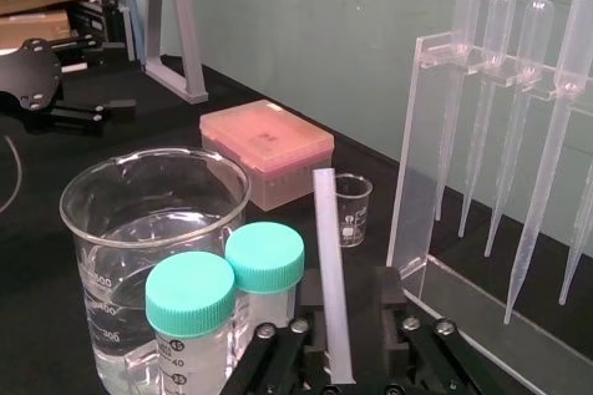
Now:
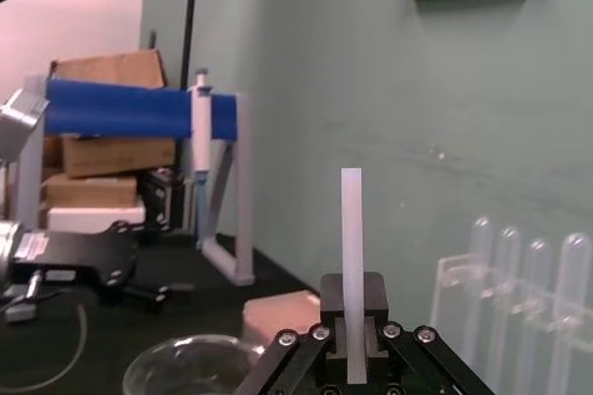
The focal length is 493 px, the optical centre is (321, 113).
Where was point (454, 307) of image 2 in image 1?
[432, 91]
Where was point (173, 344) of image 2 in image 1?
[117, 162]
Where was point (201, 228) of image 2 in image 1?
[142, 50]
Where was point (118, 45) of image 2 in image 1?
out of view
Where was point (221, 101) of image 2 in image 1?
out of view
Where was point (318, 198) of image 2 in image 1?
[267, 11]
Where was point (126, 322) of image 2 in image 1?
[73, 150]
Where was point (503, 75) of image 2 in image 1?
out of view
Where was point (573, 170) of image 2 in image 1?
out of view
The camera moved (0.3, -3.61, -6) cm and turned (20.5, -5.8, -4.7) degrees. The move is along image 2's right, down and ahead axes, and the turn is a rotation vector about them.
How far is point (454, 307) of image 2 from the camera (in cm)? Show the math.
Same point in image 1: (432, 91)
Lens distortion: small
Corrected for the turn = (432, 91) rotated by (-20.5, 5.8, 4.7) degrees = (488, 287)
Parallax in x = 488 − 454 = 34 px
Pixels from centre = 488 − 321 = 167 px
Depth = (focal length × move right − pixels from centre × move ahead) ÷ parallax = (493 × 0.3 − 167 × (-6)) ÷ 34 = (147.9 − (-1002)) ÷ 34 = 1149.9 ÷ 34 = 33.8 cm
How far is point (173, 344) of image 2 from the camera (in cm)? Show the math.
Same point in image 1: (117, 162)
Lens distortion: small
Corrected for the turn = (117, 162) rotated by (-20.5, 5.8, 4.7) degrees = (146, 332)
Parallax in x = 146 − 173 = -27 px
Pixels from centre = 146 − 321 = -175 px
Depth = (focal length × move right − pixels from centre × move ahead) ÷ parallax = (493 × 0.3 − (-175) × (-6)) ÷ (-27) = (147.9 − 1050) ÷ (-27) = -902.1 ÷ (-27) = 33.4 cm
